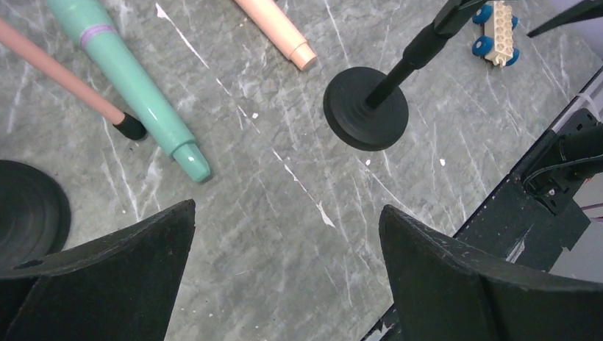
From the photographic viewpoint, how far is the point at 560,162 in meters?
0.439

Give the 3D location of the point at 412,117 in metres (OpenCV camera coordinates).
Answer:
(0.145, -0.069, 0.416)

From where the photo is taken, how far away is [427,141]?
16.22 inches

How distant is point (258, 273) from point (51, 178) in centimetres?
20.9

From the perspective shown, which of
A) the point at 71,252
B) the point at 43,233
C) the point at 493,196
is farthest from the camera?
the point at 493,196

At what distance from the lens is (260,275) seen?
311mm

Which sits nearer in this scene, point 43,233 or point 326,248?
point 43,233

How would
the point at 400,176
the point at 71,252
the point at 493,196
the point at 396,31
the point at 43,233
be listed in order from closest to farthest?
the point at 71,252, the point at 43,233, the point at 400,176, the point at 493,196, the point at 396,31

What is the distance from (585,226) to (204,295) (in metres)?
0.506

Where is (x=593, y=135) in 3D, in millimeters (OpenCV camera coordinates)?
(382, -46, 415)

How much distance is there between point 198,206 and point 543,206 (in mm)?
444

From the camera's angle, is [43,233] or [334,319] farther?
[334,319]

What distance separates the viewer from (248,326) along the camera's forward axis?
0.971ft

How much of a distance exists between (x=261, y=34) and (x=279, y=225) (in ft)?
0.774

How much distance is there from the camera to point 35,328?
5.9cm

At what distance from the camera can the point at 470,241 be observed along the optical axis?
0.385m

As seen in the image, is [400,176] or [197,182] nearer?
[197,182]

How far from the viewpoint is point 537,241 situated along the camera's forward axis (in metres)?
0.407

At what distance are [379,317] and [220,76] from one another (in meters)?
0.315

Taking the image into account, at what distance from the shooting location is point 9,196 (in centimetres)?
26.0

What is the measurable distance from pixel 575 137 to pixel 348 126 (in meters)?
0.332

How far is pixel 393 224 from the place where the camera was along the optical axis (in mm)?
128

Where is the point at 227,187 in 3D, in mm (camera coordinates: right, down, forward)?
(-76, 18, 327)
